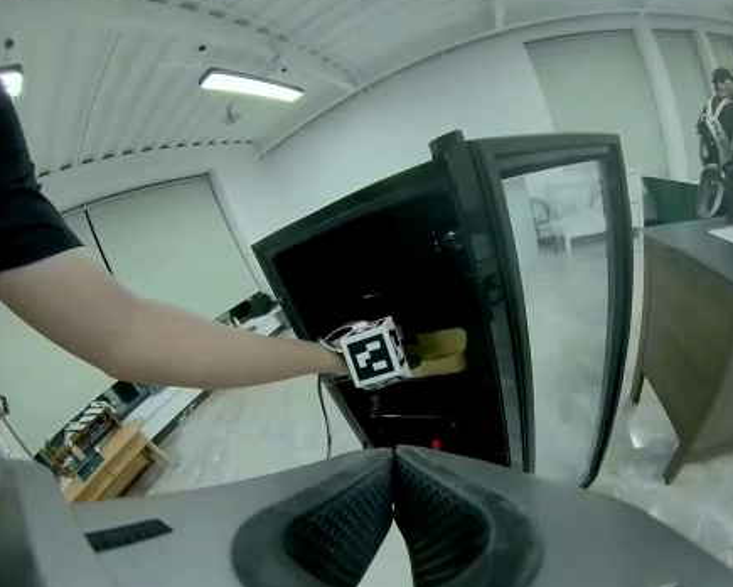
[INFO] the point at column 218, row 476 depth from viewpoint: 1.41 m
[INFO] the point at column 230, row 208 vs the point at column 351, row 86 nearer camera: the point at column 351, row 86
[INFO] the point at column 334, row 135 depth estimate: 3.38 m
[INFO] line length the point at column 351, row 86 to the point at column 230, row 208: 2.27 m
